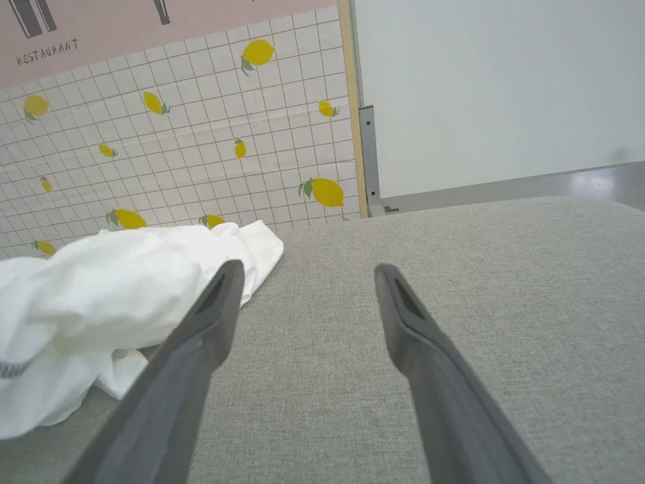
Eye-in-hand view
1. Determine whether the pink board seen at (102, 39) is located at a distance greater than 340 millimeters from the camera. Return a boolean.
True
2. From where the camera stands, is point (417, 167) or point (78, 434) closer? Use a full sentence.
In the comparison between point (417, 167) and point (78, 434), the closer to the camera is point (78, 434).
3. Out of point (145, 416) and point (74, 153), which is closer in? Use a full sentence.
In this photo, of point (145, 416) and point (74, 153), the one closer to the camera is point (145, 416).
4. Let me know the depth of point (192, 195). Tell me briefly.
The camera sees point (192, 195) at a depth of 891 millimeters.
5. Report the point-to-point distance between the pink board seen at (102, 39) and point (192, 195). Reply in plain English.
Straight-line distance, the pink board seen at (102, 39) to point (192, 195): 406 millimeters.
6. Taking 500 millimeters as the threshold, is point (524, 171) beyond it from the camera? Return a boolean.
True
7. How far is point (628, 58) from where the picture was taken? Tell me briefly.
Point (628, 58) is at a depth of 875 millimeters.
